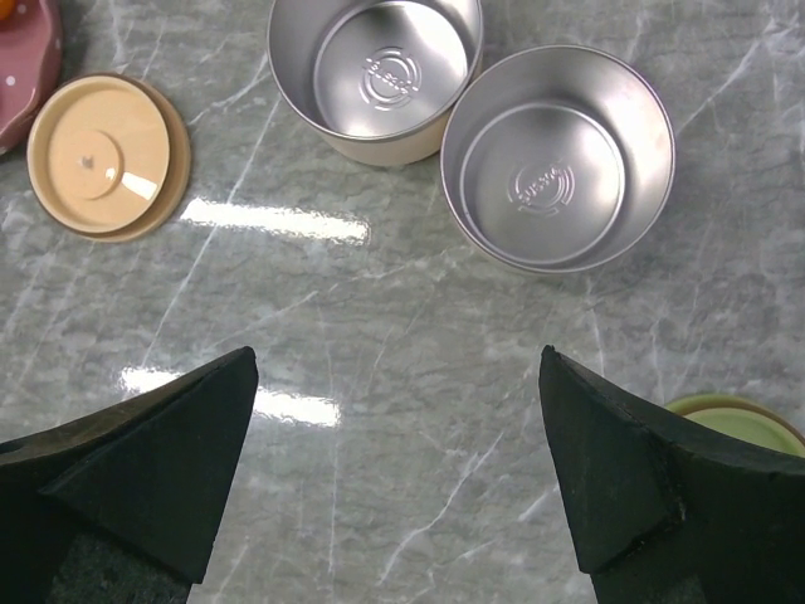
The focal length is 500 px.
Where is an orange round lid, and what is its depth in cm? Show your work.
Pixel: (98, 144)
Edge pixels: (64, 223), (132, 86)
Size in pixels = √((132 - 64)² + (223 - 86)²) = 153 px
Real size ≈ 10.3 cm
Distance = focal length × real size / size in pixels = 500 × 10.3 / 153 = 33.7 cm
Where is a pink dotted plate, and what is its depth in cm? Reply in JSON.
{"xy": [32, 28], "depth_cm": 33.8}
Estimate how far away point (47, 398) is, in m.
0.35
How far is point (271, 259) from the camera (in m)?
0.33
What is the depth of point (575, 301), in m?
0.31
